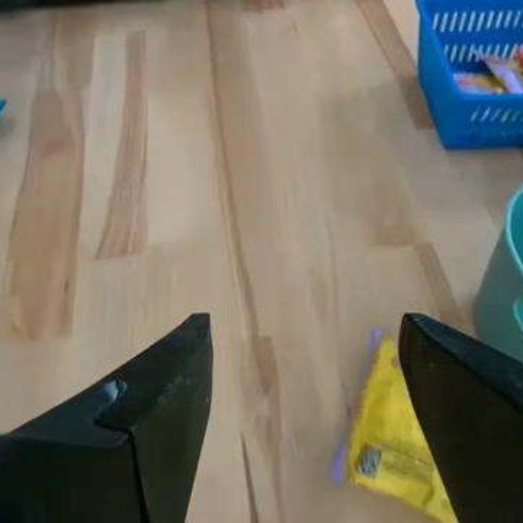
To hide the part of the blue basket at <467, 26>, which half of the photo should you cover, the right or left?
Right
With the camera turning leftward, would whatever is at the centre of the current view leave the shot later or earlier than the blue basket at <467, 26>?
Later
